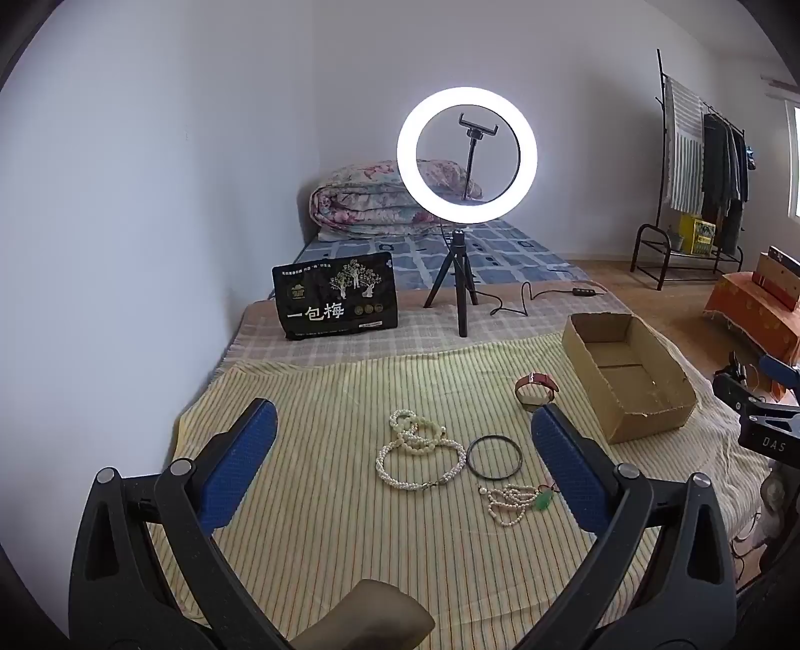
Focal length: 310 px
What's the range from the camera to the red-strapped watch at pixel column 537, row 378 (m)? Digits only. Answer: 0.390
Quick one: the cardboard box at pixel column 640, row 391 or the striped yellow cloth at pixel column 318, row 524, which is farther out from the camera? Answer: cardboard box
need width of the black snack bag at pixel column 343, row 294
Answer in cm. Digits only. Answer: 14.6
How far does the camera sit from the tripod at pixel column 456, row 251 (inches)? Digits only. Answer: 23.2
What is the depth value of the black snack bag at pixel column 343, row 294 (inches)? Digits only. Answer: 23.1
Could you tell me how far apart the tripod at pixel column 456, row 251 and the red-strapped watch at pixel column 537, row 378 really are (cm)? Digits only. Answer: 30.2
